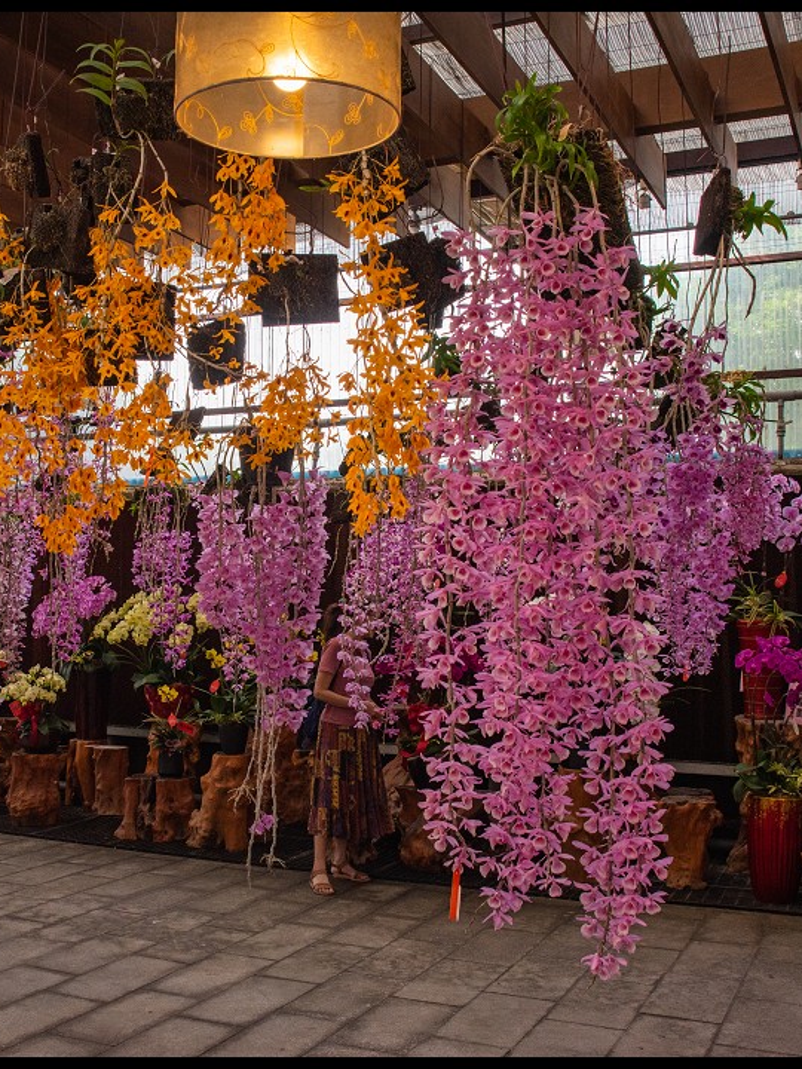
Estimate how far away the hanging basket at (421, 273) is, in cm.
329.7
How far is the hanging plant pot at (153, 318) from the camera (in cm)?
366.3
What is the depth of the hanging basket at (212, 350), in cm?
386.9
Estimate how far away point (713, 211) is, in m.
3.354
